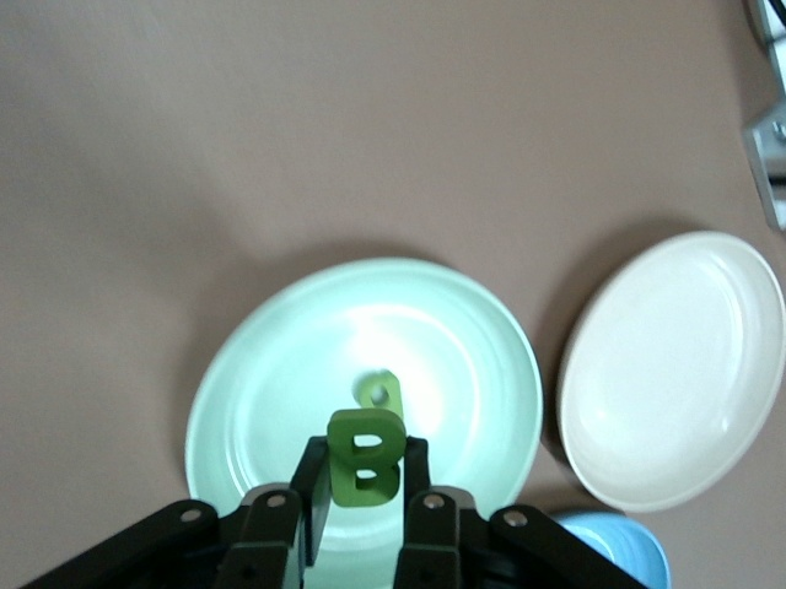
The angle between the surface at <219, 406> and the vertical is 51 deg.
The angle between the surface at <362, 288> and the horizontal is 32 deg.
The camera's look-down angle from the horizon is 69 deg.
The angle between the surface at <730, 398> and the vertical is 70 deg.
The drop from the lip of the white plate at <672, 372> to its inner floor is 1.6 cm.
